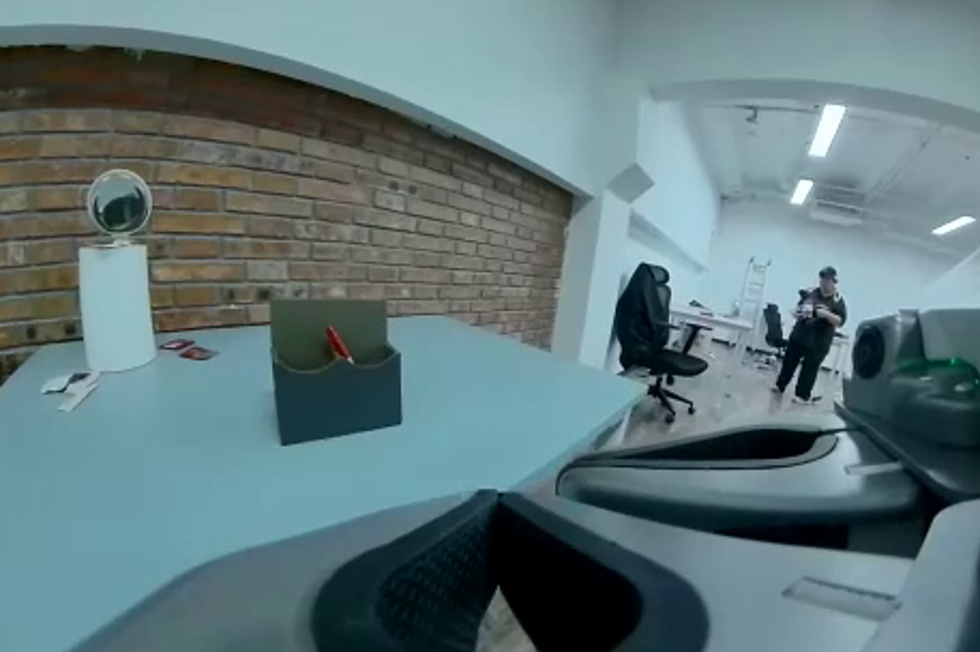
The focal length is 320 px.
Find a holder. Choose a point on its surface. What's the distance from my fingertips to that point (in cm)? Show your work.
Where the fingertips would meet: at (512, 488), depth ≈ 11.0 cm
Holder: at (335, 378), depth ≈ 35.5 cm
Ahead = object depth − fingertip depth = 35.5 − 11.0 = 24.5 cm
Right of the fingertips ≈ -18.8 cm
Down from the fingertips ≈ -0.8 cm
Distance = √(ahead² + right² + down²) = √(24.5² + (-18.8)² + (-0.8)²) = 30.9 cm
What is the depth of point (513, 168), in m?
1.30
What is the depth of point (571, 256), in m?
1.74
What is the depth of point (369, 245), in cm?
93.6
